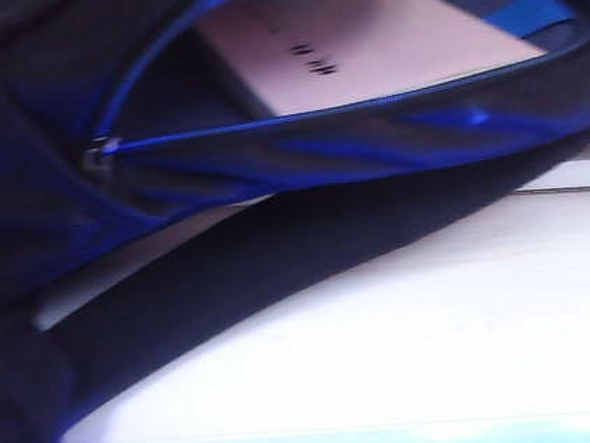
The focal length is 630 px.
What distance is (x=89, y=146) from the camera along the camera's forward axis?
265 millimetres

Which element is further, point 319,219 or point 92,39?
point 319,219

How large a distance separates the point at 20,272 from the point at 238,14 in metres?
0.208

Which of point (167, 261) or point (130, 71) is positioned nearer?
point (130, 71)

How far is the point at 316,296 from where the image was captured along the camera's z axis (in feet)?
1.087

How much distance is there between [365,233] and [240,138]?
89 millimetres

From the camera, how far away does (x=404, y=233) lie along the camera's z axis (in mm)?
323

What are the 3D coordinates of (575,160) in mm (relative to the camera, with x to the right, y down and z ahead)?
(171, -37, 380)

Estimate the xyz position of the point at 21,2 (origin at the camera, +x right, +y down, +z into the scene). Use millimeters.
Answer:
(-123, -99, 293)

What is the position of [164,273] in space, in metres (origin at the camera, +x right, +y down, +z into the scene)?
(-0.065, 0.026, 0.319)

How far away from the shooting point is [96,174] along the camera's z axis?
10.52 inches

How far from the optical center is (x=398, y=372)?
0.291m

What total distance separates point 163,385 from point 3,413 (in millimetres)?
65

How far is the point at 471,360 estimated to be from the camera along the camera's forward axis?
295 millimetres

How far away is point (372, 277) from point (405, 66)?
0.115m

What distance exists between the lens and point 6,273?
287 mm

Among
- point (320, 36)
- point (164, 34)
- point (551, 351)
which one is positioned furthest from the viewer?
point (320, 36)

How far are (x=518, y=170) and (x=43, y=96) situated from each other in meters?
0.223

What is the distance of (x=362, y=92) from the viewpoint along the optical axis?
311mm

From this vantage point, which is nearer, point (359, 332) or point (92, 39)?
point (92, 39)

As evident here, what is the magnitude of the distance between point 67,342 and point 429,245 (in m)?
0.197

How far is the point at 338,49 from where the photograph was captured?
355 millimetres

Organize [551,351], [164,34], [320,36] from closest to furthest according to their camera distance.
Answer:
[164,34] < [551,351] < [320,36]
